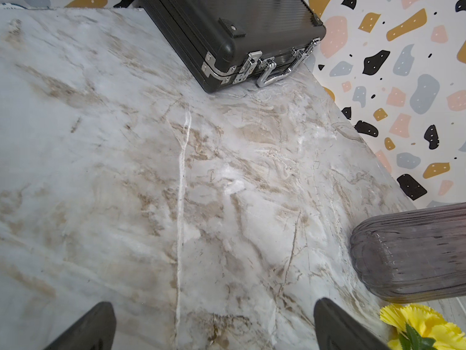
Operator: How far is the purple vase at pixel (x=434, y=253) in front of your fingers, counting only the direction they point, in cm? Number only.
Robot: 10.1
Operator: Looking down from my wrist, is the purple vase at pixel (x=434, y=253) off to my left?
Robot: No.
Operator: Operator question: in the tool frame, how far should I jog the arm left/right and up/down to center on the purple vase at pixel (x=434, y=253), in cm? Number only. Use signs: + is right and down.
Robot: 22.7, 6.0
